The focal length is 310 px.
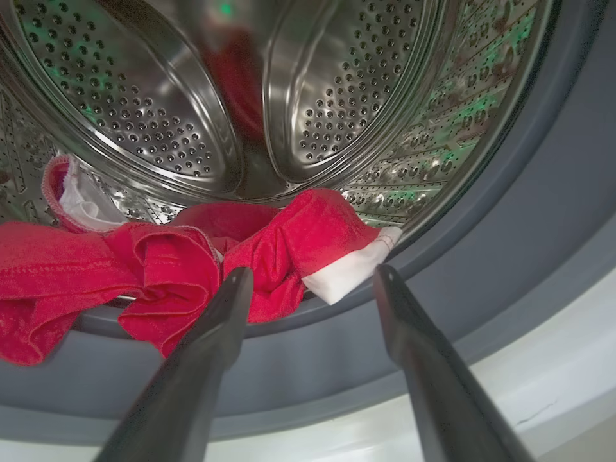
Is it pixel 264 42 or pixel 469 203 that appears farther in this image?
pixel 264 42

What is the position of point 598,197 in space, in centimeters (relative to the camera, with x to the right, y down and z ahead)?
(8.9, -1.0, 9.2)

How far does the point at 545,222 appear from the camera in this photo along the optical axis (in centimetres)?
10.5

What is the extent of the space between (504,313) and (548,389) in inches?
3.54

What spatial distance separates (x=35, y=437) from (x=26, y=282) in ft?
0.245

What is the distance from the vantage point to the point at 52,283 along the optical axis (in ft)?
0.473

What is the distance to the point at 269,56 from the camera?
1.145 ft

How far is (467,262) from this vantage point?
0.129 meters

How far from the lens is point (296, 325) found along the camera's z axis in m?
0.172

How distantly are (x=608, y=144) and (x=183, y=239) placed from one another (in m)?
0.170

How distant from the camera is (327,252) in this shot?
0.497 feet

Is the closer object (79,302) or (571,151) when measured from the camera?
(571,151)

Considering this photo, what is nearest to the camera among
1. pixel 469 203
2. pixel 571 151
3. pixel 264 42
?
pixel 571 151

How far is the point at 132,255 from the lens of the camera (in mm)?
156

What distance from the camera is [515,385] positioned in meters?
0.163

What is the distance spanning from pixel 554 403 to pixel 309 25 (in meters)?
0.378

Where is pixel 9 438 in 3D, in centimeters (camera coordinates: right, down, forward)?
(-14.0, 9.7, 13.5)

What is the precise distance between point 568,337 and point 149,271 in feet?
0.682

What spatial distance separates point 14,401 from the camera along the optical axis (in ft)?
0.436

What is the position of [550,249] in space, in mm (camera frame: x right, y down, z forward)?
(83, 6, 104)

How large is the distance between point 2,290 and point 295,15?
336mm

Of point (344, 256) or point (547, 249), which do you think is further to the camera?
point (344, 256)

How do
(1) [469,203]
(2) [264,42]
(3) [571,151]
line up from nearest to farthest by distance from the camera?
(3) [571,151] → (1) [469,203] → (2) [264,42]
